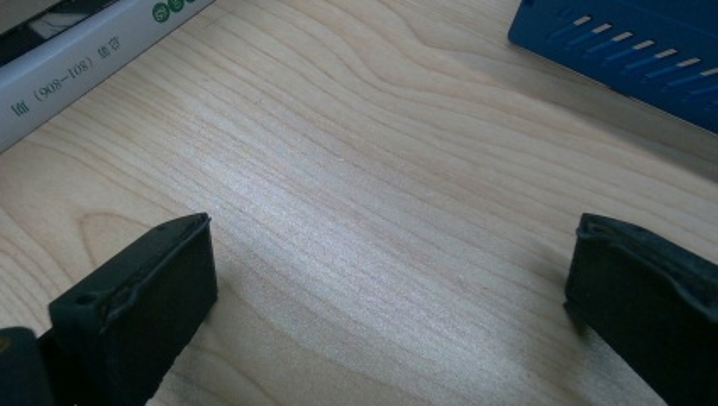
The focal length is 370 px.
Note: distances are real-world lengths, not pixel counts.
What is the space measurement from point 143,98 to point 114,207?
4.3 cm

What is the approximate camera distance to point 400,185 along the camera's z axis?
0.368 feet

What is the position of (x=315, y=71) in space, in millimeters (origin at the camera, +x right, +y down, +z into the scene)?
(-15, -48, 133)

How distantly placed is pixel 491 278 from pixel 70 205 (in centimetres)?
12.5

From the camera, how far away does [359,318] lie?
95 millimetres

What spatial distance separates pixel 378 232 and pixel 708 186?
3.96 inches

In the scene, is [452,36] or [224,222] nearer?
[224,222]

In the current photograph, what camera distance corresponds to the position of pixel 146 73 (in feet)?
0.440

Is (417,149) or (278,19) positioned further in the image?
(278,19)

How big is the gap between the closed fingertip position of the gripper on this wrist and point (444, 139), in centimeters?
3.4

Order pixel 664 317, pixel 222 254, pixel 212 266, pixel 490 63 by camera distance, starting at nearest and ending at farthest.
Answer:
pixel 664 317
pixel 212 266
pixel 222 254
pixel 490 63

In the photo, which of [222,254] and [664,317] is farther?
[222,254]

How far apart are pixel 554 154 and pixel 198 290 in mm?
109

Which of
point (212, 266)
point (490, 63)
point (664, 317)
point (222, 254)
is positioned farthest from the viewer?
point (490, 63)

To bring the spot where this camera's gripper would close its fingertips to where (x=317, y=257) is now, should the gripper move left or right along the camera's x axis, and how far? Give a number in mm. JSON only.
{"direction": "left", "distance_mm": 20}

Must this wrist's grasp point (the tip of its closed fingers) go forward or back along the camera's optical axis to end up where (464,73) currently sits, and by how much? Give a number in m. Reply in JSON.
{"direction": "forward", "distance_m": 0.019}

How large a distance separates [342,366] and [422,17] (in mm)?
130

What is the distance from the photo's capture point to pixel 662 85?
117mm

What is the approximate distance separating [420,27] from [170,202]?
11.1 centimetres

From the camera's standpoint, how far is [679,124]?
0.395 feet

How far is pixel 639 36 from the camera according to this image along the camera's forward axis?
0.111 m

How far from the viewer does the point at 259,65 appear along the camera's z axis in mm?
135

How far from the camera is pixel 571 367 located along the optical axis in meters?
0.089

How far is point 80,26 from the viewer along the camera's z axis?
0.118m

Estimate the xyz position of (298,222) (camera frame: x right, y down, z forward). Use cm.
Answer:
(-1.7, 0.6, 10.7)

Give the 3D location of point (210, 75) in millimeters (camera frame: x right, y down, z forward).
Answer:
(-53, -47, 133)

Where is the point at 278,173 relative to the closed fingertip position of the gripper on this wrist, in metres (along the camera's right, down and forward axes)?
(-0.033, -0.016, 0.002)
